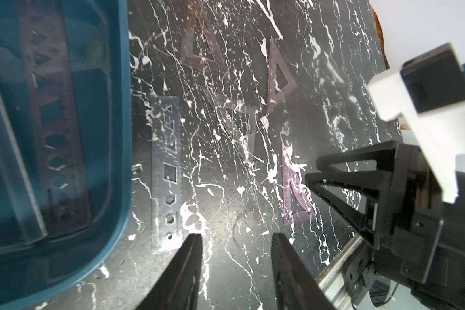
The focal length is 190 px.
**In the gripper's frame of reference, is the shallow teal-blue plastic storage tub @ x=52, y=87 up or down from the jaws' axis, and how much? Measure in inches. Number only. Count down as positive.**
-1.9

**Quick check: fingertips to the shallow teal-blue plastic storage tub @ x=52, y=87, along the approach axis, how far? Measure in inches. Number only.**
4.3

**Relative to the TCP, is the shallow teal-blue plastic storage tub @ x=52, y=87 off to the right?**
No

